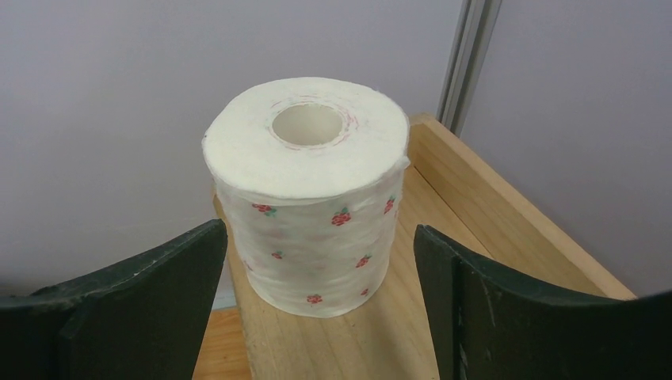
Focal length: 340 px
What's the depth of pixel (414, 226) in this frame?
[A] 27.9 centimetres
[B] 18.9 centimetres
A

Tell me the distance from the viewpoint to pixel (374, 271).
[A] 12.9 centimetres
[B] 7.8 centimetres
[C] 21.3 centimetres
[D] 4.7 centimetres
C

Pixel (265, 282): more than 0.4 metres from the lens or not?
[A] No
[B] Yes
A

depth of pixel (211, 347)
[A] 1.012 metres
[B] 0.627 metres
B

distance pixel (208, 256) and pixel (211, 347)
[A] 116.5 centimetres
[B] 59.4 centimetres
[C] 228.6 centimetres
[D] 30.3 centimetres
B

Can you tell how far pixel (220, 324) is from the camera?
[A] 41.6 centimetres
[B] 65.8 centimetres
B

